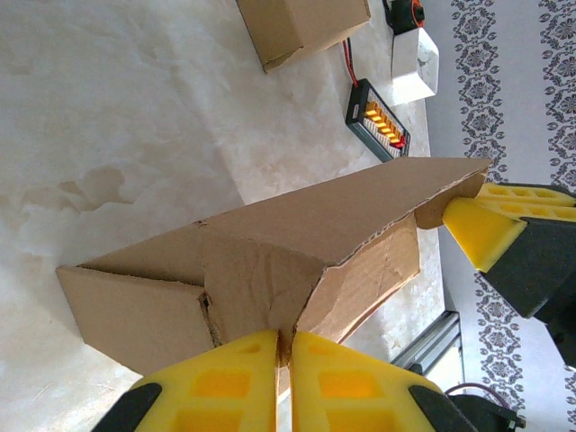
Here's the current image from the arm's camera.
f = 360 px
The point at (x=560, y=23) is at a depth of 0.566 metres.
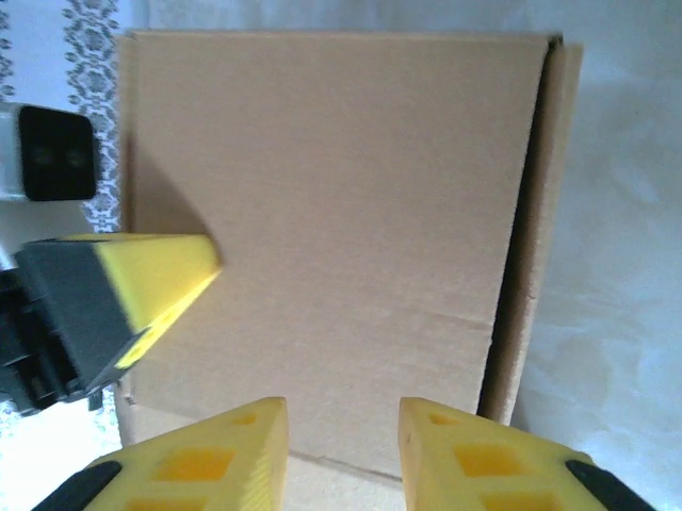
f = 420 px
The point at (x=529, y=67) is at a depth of 0.118 metres.
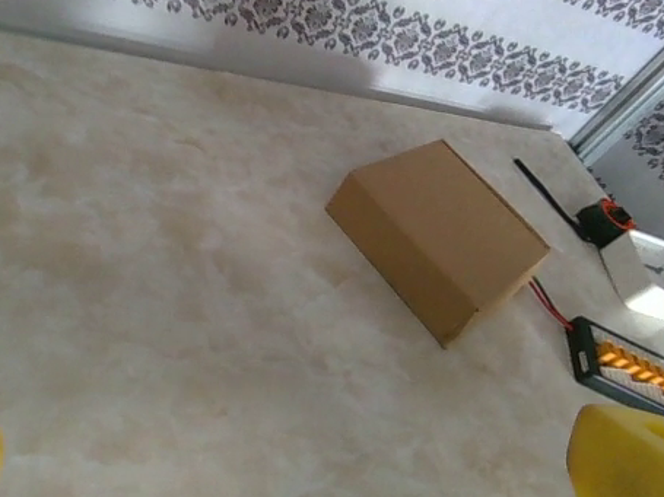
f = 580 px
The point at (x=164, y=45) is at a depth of 0.559 metres.
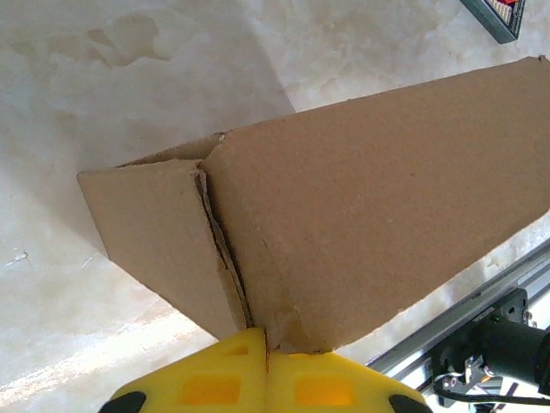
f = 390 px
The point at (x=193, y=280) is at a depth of 0.114 metres.
